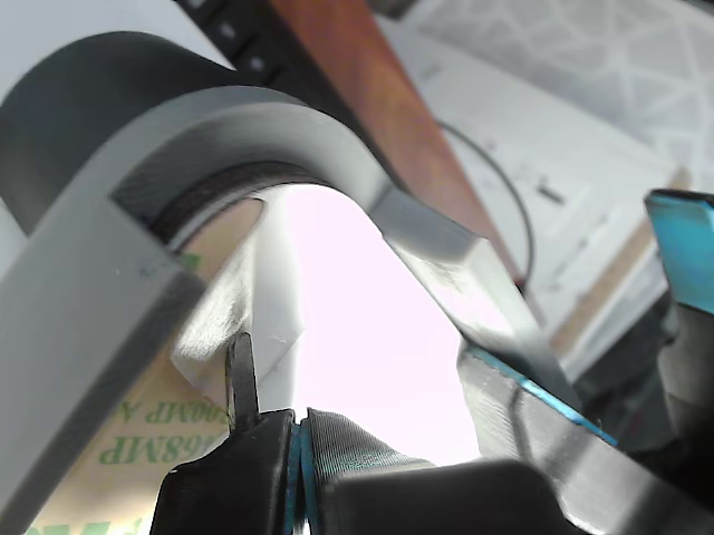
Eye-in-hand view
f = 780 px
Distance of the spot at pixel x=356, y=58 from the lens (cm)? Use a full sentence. The range from the camera to the spot at pixel x=356, y=58 is 55.7 cm.
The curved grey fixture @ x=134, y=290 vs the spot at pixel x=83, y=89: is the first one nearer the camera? yep
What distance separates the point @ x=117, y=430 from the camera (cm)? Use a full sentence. The estimated depth of the point @ x=117, y=430 from the camera is 10.6 cm.
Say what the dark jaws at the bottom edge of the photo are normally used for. Gripping and holding objects
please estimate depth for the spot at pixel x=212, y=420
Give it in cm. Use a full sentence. Measured from the camera, the spot at pixel x=212, y=420 is 11.9 cm away.
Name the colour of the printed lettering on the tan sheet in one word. Green
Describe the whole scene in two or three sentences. A curved grey fixture with an arched opening fills much of the view, with a very bright white area and a piece of tan printed backing inside it. Dark gripper fingers with blue edges reach in from the bottom, near a loose piece of the backing. Behind the fixture are a reddish-brown strip, part of what looks like a keyboard, a thin dark cable and blurry white surfaces.
